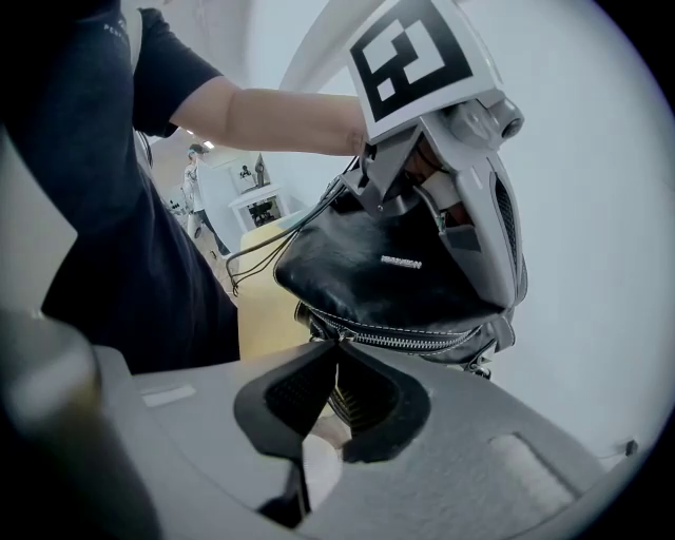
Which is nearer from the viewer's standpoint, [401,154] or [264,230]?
[401,154]

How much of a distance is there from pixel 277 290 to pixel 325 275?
0.156 m

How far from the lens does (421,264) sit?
0.126 meters

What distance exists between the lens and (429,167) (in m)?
0.073

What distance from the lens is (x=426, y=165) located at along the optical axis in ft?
0.242

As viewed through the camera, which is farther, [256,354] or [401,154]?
[256,354]

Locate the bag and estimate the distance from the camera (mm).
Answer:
(368, 270), 133 mm

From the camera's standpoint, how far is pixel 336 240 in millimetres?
162

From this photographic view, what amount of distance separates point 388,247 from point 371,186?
0.190 ft

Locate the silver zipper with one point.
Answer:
(407, 344)

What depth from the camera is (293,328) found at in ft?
0.628

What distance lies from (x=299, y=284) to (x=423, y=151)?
4.93 inches

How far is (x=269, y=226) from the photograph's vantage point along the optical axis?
1.649 ft

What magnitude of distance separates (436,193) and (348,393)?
5.50 inches

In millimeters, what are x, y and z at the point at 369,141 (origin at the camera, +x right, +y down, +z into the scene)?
(17, -66, 71)

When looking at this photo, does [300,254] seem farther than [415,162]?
Yes

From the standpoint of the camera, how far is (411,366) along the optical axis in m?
0.067

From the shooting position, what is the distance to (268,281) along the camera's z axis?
0.921 ft

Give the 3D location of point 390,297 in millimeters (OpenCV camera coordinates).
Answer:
(39, 23, 112)
